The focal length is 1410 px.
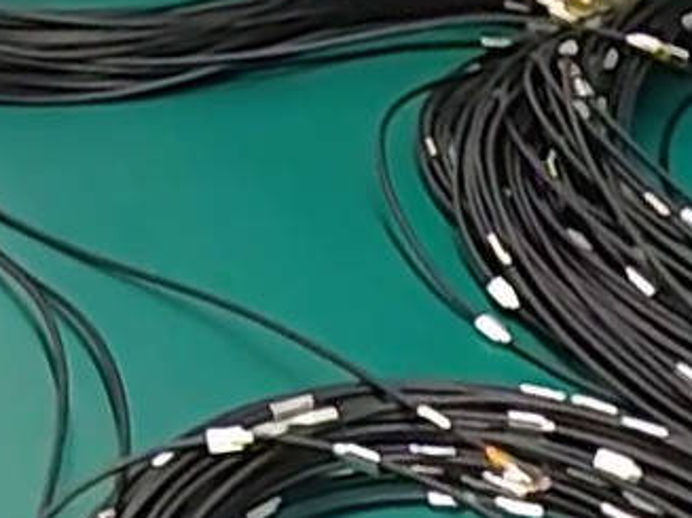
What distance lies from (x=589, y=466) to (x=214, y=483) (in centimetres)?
14.0

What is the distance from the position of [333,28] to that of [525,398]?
35.7cm

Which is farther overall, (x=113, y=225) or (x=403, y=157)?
(x=113, y=225)

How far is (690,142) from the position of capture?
79.6cm

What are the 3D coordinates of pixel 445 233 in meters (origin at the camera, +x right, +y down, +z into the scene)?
(0.049, -0.012, 0.710)

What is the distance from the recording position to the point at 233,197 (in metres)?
0.827

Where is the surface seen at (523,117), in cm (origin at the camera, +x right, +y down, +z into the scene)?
(8.8, -7.0, 72.0)

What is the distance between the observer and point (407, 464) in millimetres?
544

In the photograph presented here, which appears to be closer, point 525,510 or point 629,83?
point 525,510

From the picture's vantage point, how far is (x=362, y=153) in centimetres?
75.2

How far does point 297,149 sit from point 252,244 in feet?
0.266

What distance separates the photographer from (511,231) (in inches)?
26.00

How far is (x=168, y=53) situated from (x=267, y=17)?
66 millimetres

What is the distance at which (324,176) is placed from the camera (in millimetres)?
773

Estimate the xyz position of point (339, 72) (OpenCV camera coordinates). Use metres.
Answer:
(-0.004, -0.110, 0.847)

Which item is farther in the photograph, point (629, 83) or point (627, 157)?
point (629, 83)

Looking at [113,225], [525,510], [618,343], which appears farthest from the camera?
[113,225]

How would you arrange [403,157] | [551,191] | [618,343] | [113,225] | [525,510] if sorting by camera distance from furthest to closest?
[113,225] > [403,157] > [551,191] > [618,343] > [525,510]

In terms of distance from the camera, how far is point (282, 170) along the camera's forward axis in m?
0.800

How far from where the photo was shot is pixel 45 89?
31.44 inches

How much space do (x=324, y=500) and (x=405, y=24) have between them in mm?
379

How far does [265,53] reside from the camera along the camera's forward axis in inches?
32.90

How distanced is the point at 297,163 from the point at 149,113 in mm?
93
